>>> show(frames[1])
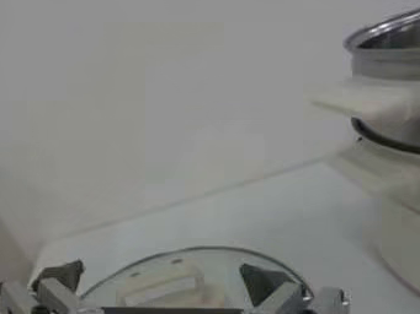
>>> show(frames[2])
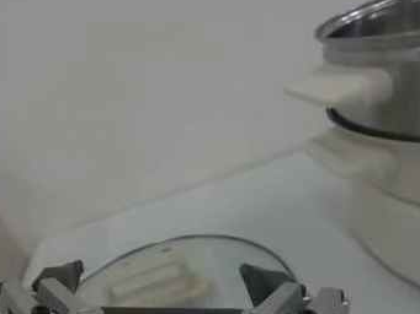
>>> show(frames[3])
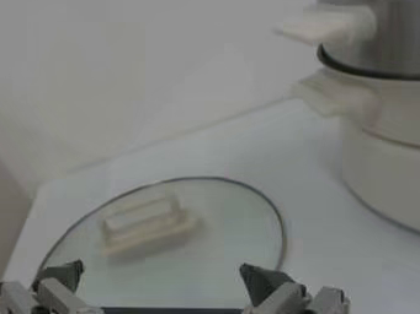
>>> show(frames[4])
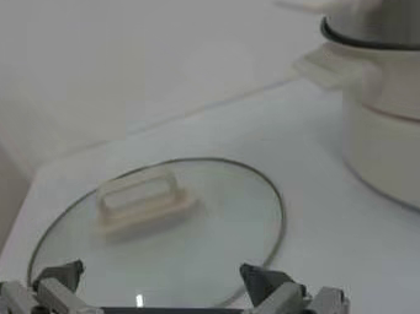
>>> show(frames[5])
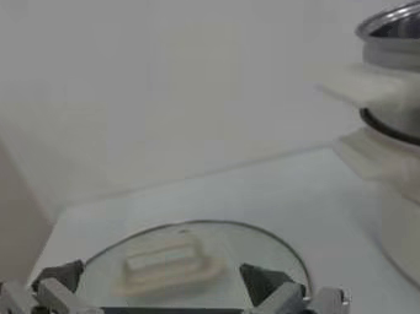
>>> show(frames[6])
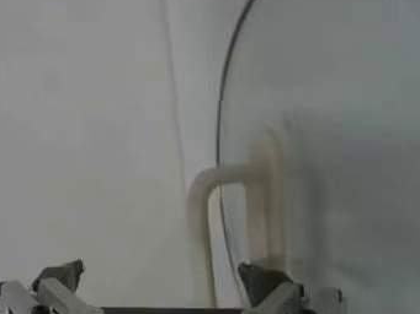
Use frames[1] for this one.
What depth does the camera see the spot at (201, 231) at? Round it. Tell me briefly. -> About 56cm from the camera.
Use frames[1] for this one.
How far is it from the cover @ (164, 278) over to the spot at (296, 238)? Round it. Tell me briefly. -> Roughly 19cm in a straight line.
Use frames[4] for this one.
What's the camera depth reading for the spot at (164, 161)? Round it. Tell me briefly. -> Approximately 55cm.
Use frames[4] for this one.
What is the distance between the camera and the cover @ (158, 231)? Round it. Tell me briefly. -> Maybe 42cm.
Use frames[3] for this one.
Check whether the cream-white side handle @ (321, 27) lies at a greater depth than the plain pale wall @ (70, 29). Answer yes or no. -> no
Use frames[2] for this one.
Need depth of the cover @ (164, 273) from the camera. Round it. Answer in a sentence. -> I'd estimate 38cm.
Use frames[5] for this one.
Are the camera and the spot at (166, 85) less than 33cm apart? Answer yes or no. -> no
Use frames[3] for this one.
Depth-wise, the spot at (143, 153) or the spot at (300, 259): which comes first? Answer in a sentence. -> That's the spot at (300, 259).
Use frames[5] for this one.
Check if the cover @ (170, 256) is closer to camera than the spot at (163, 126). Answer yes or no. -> yes
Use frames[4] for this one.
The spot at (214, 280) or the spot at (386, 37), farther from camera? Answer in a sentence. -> The spot at (214, 280) is the farther one.
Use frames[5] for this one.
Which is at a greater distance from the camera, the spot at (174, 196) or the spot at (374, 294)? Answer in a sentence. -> The spot at (174, 196) is further.
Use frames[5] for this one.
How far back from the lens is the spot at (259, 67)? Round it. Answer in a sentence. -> It's about 63cm away.
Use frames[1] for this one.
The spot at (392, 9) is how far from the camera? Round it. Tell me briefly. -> Close to 62cm.
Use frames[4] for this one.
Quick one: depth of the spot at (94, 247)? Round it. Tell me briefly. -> Around 42cm.
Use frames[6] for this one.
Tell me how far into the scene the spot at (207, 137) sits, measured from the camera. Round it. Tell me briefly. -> Close to 38cm.
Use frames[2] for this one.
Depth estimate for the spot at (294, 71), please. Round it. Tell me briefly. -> Maybe 64cm.
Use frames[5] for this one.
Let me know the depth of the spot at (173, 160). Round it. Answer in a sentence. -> It's about 67cm away.
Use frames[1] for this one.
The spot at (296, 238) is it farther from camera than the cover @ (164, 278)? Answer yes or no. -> yes
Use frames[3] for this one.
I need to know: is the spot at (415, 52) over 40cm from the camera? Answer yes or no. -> no
